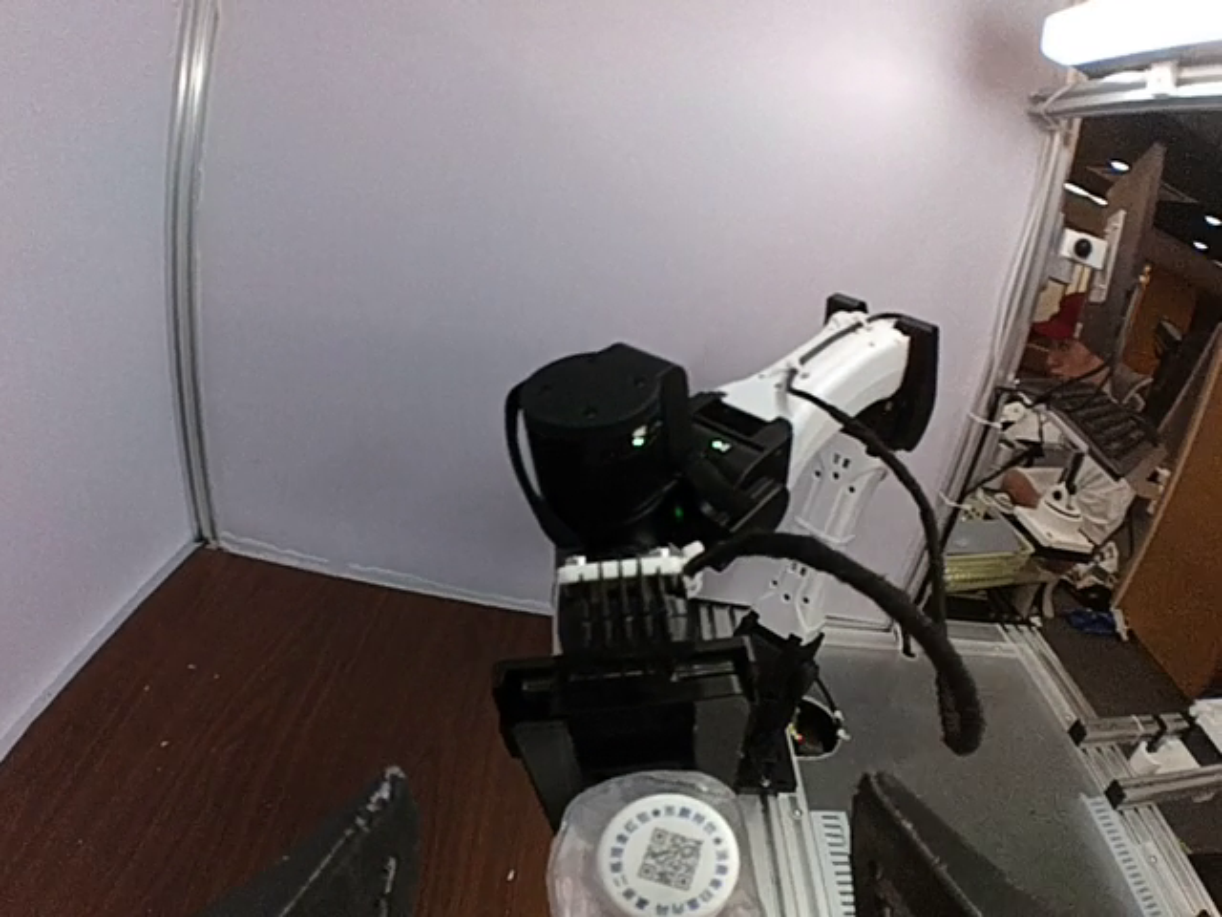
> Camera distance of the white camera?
23.2in
